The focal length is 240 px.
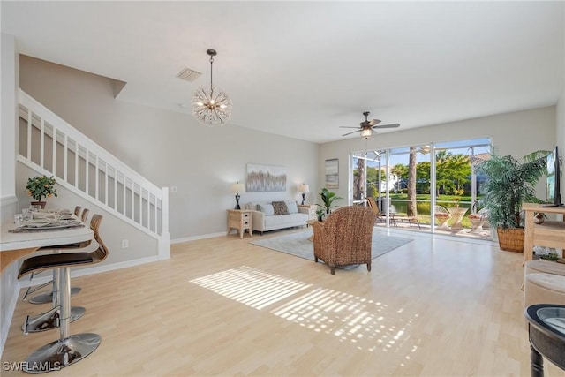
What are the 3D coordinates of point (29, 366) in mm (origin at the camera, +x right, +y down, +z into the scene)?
(-1661, 1171, 1571)

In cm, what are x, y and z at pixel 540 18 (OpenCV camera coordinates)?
(238, -157, 221)

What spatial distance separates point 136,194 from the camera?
439 centimetres

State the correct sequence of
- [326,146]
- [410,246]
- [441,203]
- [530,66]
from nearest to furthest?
1. [530,66]
2. [410,246]
3. [441,203]
4. [326,146]

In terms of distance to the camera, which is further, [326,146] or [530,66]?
[326,146]

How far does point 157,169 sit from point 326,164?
5.44 metres

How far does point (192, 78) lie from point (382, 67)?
263cm

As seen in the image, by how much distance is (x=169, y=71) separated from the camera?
3.32m

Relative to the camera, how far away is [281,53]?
2.82 m

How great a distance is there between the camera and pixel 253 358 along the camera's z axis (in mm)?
1690

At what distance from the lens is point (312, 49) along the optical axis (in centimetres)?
273

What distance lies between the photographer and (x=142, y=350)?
69.6 inches

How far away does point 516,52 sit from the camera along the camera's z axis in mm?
2768

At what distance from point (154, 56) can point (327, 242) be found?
3281 millimetres

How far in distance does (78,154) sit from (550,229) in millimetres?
5709

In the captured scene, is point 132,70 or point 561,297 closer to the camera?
point 561,297

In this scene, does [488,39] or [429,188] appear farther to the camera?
[429,188]

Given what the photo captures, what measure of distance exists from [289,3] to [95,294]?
354cm

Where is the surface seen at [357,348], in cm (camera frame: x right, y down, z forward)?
(56, 119, 179)

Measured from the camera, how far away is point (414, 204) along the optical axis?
21.7ft

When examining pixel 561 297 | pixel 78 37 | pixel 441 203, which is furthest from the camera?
pixel 441 203

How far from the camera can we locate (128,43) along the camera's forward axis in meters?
2.67

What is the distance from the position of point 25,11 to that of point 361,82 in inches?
151
